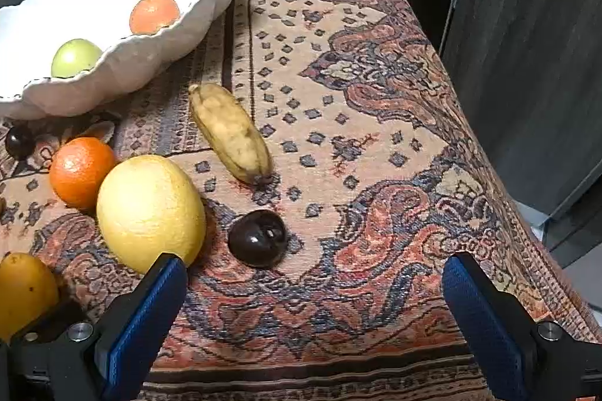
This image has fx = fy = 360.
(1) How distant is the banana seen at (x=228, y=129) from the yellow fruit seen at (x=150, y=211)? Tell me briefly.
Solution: Close to 2.8 inches.
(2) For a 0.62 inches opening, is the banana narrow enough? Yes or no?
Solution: no
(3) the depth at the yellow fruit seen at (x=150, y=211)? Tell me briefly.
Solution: 5.8 inches.
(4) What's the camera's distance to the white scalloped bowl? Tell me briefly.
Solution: 13.1 inches.
